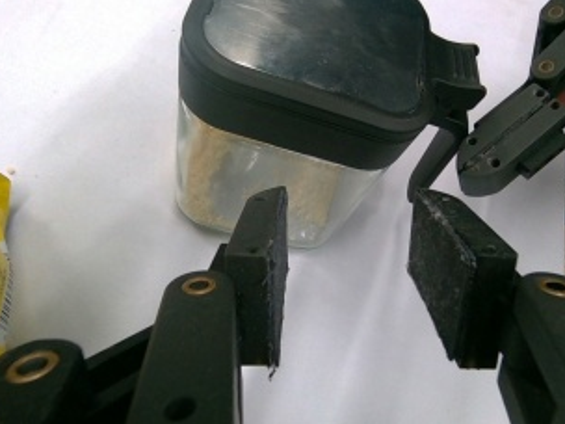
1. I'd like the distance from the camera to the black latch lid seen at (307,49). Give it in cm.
11.3 cm
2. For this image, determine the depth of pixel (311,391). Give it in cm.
15.3 cm
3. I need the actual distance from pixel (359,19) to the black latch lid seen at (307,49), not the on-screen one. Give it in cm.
2.5 cm
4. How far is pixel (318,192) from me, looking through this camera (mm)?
139 mm
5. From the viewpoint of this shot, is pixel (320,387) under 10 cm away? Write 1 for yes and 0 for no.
0
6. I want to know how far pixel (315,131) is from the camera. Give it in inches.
4.4 in
